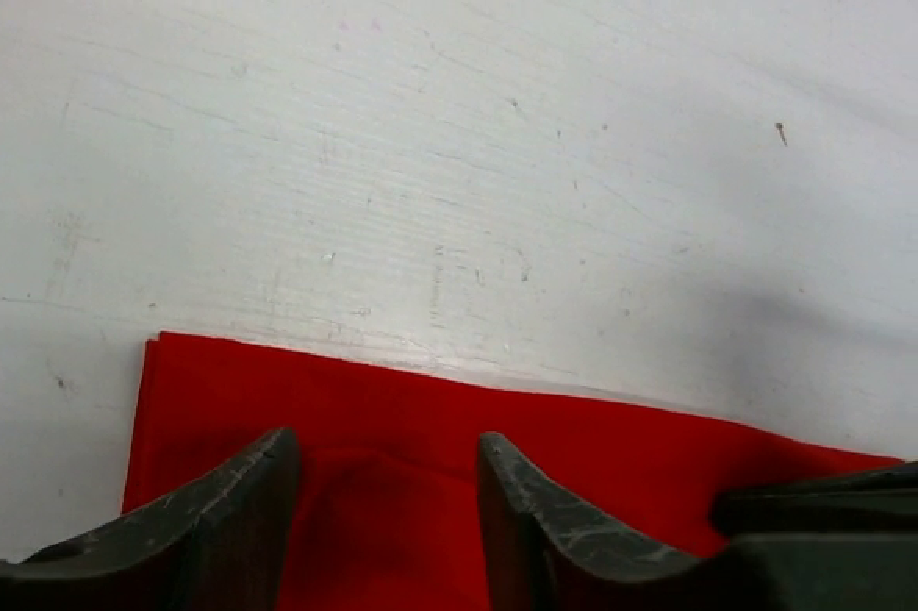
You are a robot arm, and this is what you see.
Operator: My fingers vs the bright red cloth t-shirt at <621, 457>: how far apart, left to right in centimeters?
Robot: 8.0 to the right
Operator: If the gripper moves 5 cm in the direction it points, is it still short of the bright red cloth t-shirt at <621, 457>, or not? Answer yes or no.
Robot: No
